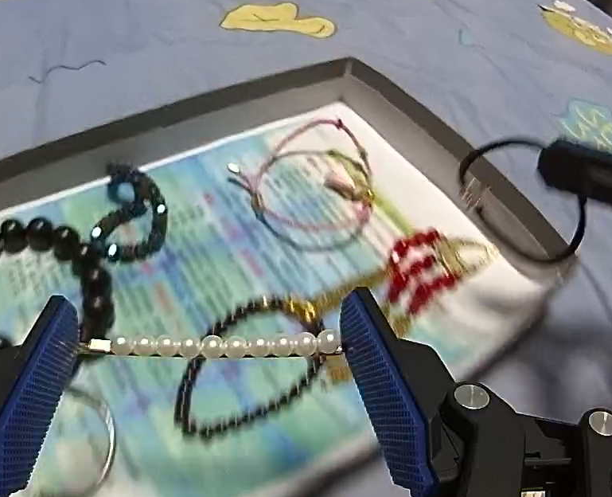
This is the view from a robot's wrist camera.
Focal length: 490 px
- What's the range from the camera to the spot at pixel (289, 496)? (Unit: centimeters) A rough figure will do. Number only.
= 17
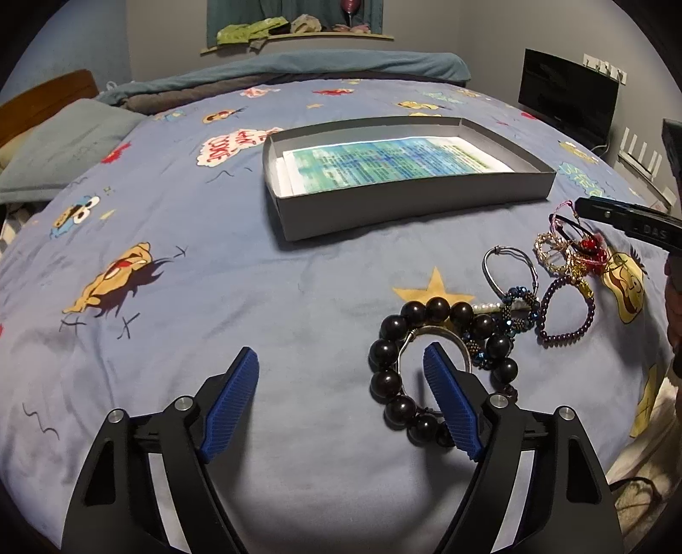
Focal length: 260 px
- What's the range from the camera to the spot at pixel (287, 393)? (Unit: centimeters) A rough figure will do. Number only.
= 11
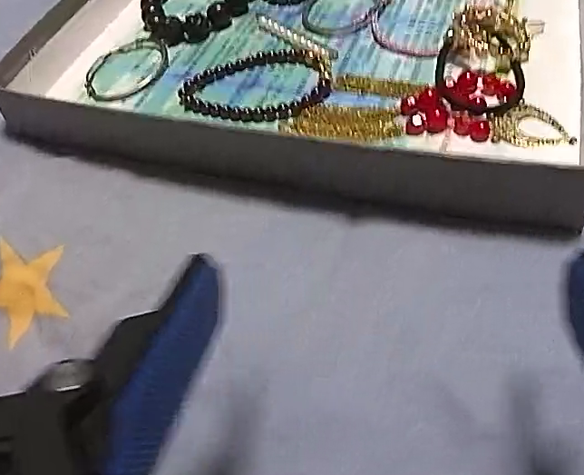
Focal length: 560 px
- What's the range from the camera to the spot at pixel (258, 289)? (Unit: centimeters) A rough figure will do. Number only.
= 20
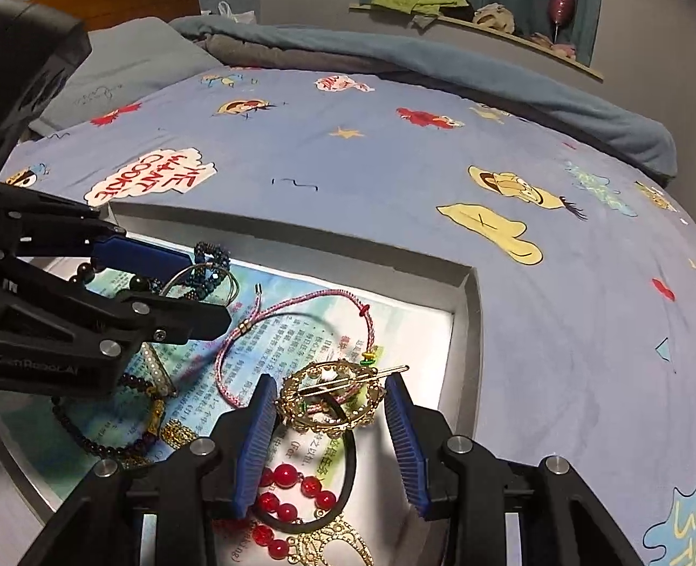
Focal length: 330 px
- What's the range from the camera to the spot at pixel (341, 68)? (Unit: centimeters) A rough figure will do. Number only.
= 86
